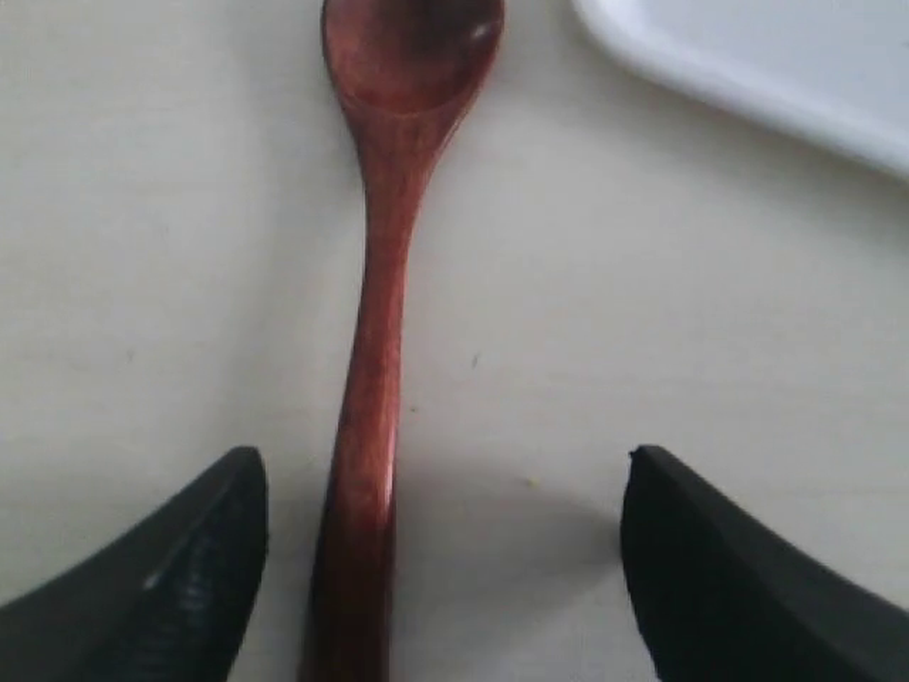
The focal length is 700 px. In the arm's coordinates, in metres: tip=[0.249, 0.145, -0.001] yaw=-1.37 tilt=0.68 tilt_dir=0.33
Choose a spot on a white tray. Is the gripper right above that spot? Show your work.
White tray: at (815, 70)
Going straight down, the gripper lands at: (454, 502)
Error right in the picture ~ 0.081 m
Error up in the picture ~ 0.099 m
Picture right, in the arm's axes = (cos(yaw), sin(yaw)) = (cos(-1.37), sin(-1.37)) = (0.199, -0.980)
Picture up, in the arm's axes = (-sin(yaw), cos(yaw)) = (0.980, 0.199)
Move = error right * picture right + error up * picture up = 0.081 * (0.199, -0.980) + 0.099 * (0.980, 0.199) = (0.113, -0.060) m
Goal = tip + move = (0.249, 0.145) + (0.113, -0.060) = (0.362, 0.085) m
Length of the move = sqrt(0.113**2 + (-0.060)**2) = 0.128 m
Lined up (within 0.02 m)? 0.128 >= 0.02, so no
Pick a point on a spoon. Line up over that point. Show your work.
Spoon: at (408, 63)
Going straight down, the gripper lands at: (454, 502)
Error right in the picture ~ -0.012 m
Error up in the picture ~ 0.093 m
Picture right, in the arm's axes = (cos(yaw), sin(yaw)) = (cos(-1.37), sin(-1.37)) = (0.199, -0.980)
Picture up, in the arm's axes = (-sin(yaw), cos(yaw)) = (0.980, 0.199)
Move = error right * picture right + error up * picture up = -0.012 * (0.199, -0.980) + 0.093 * (0.980, 0.199) = (0.089, 0.030) m
Goal = tip + move = (0.249, 0.145) + (0.089, 0.030) = (0.338, 0.175) m
Length of the move = sqrt(0.089**2 + 0.030**2) = 0.094 m
Lined up before moving (within 0.02 m)? 0.094 >= 0.02, so no
